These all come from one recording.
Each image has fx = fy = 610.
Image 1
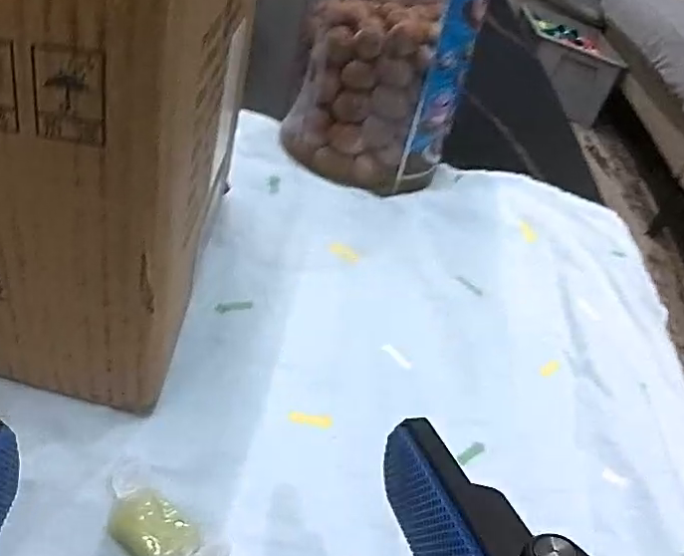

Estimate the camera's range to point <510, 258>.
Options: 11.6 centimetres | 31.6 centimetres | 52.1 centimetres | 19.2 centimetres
31.6 centimetres
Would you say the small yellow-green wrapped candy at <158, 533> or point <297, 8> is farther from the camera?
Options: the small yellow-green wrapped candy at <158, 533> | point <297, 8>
point <297, 8>
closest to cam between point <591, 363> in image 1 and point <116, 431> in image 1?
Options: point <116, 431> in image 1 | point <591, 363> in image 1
point <116, 431> in image 1
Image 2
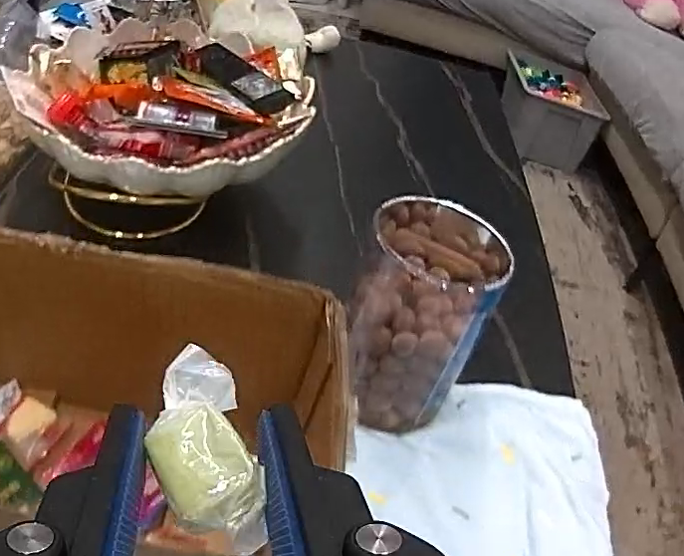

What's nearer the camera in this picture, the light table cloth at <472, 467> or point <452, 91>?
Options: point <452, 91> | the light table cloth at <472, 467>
the light table cloth at <472, 467>
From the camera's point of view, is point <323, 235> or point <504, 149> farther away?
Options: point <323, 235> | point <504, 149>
point <504, 149>
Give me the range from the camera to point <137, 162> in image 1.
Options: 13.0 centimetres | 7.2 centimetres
13.0 centimetres
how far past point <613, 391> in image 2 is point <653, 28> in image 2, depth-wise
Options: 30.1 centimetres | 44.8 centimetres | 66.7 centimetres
66.7 centimetres
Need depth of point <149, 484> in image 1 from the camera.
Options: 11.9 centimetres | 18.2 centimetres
18.2 centimetres
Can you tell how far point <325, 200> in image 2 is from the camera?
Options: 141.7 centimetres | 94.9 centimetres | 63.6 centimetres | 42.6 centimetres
63.6 centimetres
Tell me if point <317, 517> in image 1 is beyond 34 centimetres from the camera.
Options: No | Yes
No
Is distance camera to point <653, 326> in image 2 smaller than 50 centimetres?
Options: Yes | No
No
